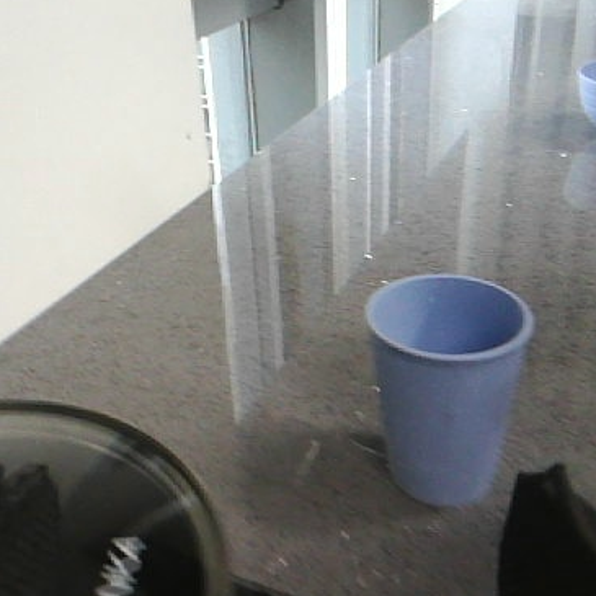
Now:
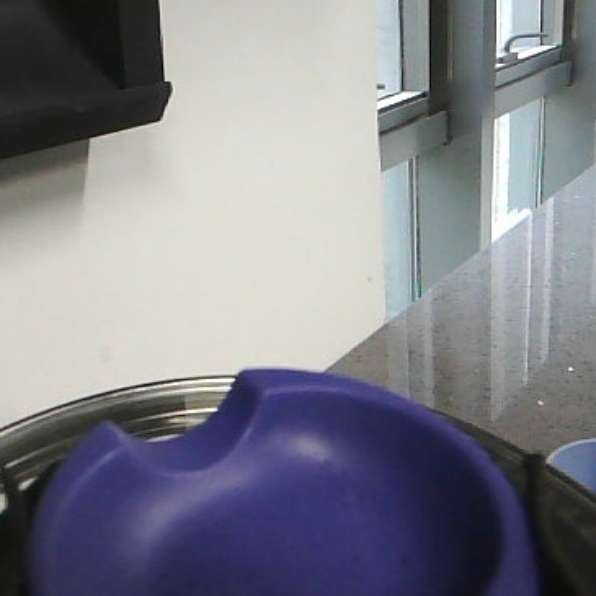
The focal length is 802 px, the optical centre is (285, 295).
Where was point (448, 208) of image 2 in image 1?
[283, 78]
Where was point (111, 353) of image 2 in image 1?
out of view
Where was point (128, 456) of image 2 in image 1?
moved
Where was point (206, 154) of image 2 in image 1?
out of view
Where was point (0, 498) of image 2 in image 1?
out of view
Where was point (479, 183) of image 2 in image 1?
[313, 51]
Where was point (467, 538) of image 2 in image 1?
on the gripper
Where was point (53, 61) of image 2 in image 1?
out of view
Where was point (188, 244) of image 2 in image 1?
out of view
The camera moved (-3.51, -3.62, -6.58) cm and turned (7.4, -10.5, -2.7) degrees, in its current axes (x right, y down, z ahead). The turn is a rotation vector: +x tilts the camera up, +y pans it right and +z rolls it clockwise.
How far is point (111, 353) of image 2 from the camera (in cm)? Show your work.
Same point in image 1: out of view, so can't triangulate
Depth ≈ 57.8 cm
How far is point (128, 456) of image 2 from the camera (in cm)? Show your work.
Same point in image 1: it moved, so can't triangulate
Depth ≈ 9.2 cm
